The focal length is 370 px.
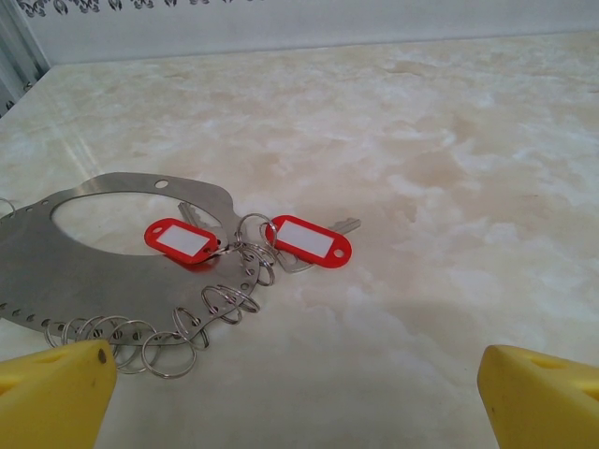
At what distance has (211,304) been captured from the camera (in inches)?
7.14

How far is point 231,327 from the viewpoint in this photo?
0.173 m

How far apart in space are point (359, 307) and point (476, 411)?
2.43 inches

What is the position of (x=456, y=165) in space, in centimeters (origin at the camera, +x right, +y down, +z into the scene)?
(10.6, -4.1, 23.8)

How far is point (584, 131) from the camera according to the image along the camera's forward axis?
0.254m

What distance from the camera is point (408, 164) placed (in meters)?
0.243

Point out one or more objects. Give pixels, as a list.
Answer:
- keyring [111, 267]

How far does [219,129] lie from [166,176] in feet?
0.202

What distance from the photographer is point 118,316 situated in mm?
178

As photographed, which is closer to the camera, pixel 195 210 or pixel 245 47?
pixel 195 210

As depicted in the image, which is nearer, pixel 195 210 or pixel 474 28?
pixel 195 210

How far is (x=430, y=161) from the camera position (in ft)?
0.798

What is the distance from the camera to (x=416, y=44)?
36.3cm

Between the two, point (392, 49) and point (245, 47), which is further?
point (245, 47)

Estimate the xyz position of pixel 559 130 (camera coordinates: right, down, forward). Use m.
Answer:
(0.188, -0.069, 0.256)

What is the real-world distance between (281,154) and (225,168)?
4.0 centimetres

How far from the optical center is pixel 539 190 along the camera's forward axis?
21.9 centimetres

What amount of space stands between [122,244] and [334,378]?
14.1 centimetres
